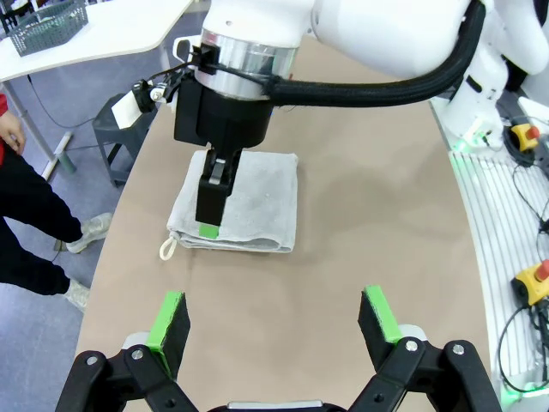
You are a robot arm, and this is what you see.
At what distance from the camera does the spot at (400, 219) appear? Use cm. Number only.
47.2
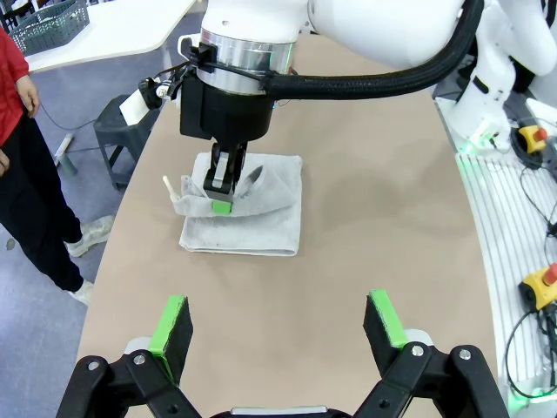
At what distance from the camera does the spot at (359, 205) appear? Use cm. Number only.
48.7
